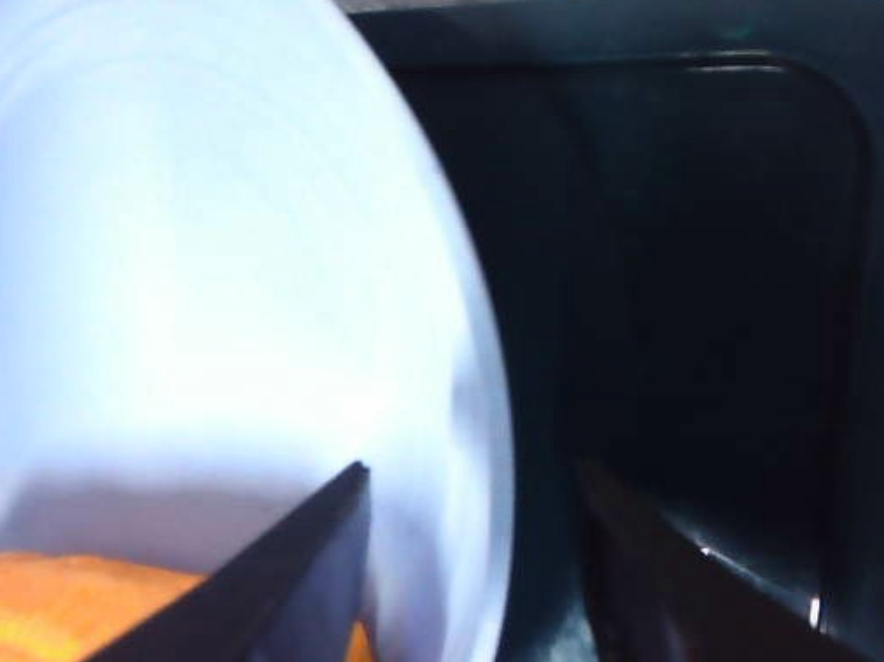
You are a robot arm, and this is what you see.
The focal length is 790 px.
If the camera rolled a half turn around its lens axis, which side of the image would the flat black tray located at column 718, row 228 be on, right or left?
left
Is a leftward sweep from the image centre the one that risks meeting the orange-yellow corn located at column 18, row 622?
yes
Reading the photo right to left like a line of Arabic text, do you come to the orange-yellow corn located at column 18, row 622 before or after the photo's centre?
after
